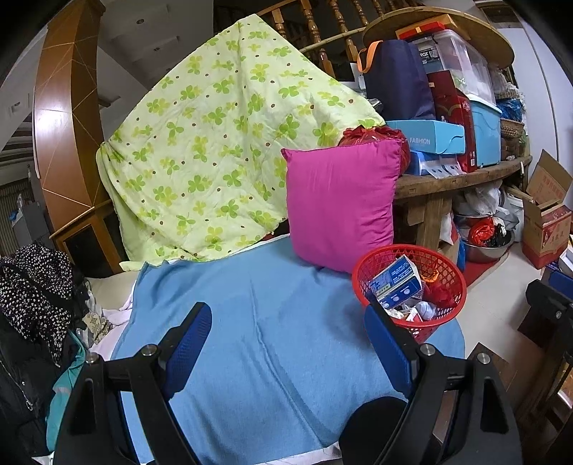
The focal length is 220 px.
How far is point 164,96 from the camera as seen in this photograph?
34.86 inches

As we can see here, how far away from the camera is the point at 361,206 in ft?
1.604

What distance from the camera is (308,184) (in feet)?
1.942

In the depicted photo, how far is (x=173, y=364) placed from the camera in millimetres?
71

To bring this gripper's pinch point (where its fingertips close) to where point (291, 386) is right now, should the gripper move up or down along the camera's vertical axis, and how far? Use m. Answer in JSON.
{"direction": "down", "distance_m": 0.237}

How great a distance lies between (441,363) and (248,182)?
3.774 ft

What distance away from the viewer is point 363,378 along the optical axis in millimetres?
342

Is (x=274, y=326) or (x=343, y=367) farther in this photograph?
(x=274, y=326)

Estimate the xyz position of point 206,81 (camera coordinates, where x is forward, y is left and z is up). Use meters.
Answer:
(0.915, 0.452, 0.927)

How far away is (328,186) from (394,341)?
504 mm

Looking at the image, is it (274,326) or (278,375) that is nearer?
(278,375)

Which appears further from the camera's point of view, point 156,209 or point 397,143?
point 156,209

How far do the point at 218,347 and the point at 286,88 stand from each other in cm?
97.8

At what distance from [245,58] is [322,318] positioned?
123.6 cm

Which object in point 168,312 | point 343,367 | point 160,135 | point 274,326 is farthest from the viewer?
point 160,135

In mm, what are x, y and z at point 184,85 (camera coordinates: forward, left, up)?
(893, 573, 906)

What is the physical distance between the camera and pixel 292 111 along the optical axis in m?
0.748

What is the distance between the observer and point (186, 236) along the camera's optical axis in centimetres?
100.4

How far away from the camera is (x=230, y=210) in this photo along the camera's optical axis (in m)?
1.100

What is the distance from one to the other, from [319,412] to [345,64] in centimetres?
183.9

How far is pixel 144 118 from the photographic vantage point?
0.896 m

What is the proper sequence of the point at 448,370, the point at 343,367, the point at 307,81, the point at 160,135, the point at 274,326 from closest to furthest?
the point at 448,370, the point at 343,367, the point at 274,326, the point at 307,81, the point at 160,135

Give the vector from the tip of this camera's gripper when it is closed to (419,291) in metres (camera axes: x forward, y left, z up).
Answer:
(0.228, -0.256, -0.053)

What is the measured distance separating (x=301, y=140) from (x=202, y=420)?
0.922 metres

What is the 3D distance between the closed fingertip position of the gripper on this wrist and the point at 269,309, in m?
0.457

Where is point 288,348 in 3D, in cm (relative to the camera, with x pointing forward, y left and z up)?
(44.5, -0.5, -22.7)

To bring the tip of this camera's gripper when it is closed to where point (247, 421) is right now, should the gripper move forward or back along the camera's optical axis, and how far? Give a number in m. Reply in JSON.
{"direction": "forward", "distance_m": 0.175}
